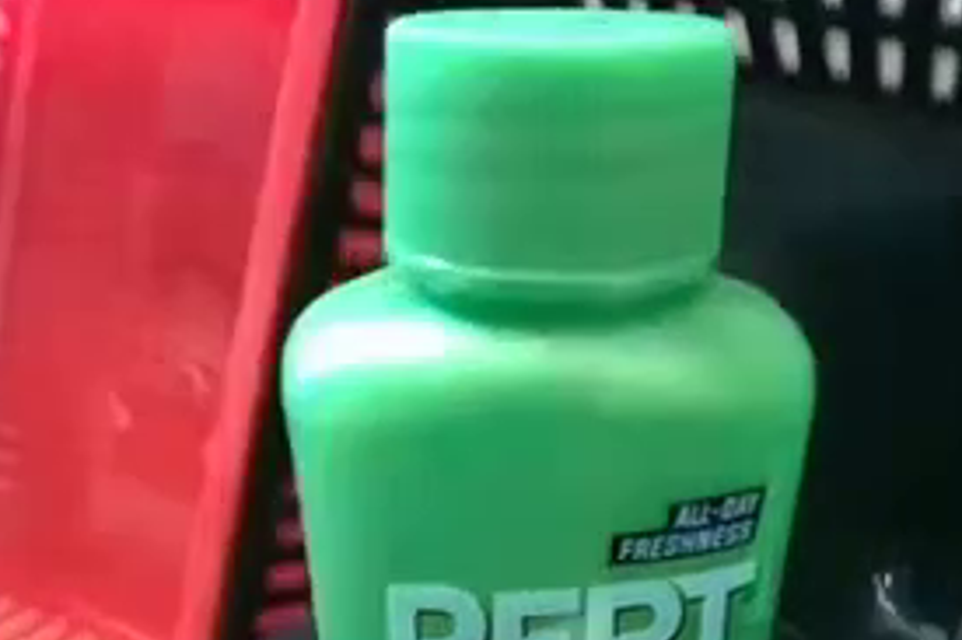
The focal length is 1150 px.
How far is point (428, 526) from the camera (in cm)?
7.6
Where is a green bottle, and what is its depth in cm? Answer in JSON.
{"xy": [543, 526], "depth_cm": 7.4}
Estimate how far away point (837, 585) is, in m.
0.173
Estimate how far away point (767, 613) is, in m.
0.085
